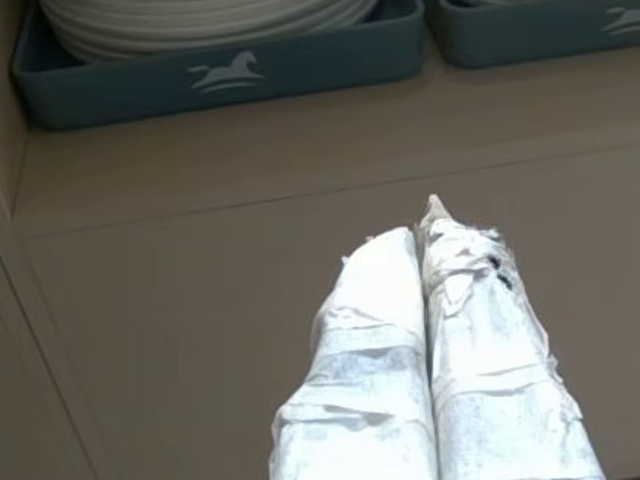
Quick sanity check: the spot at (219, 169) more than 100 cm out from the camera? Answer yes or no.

No

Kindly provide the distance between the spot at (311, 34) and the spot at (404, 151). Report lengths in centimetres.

About 9.8 cm

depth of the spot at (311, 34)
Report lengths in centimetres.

About 58.8 cm

